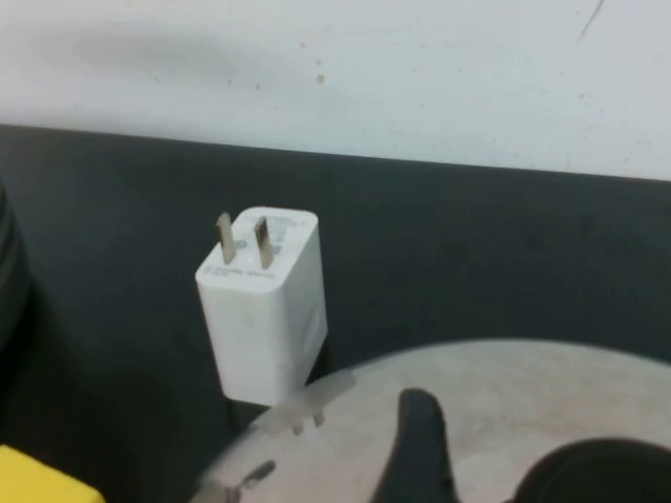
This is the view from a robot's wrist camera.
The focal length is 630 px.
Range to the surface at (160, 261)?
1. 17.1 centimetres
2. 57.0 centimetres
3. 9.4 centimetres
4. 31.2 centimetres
4
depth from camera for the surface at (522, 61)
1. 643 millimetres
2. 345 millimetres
2
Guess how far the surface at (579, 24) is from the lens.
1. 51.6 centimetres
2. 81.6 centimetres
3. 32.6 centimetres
3
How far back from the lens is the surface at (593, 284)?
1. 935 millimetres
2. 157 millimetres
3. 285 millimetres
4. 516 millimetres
3
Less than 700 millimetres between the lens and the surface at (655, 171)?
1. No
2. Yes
2
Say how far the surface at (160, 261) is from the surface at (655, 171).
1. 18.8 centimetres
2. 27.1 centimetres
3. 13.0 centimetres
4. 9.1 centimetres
2
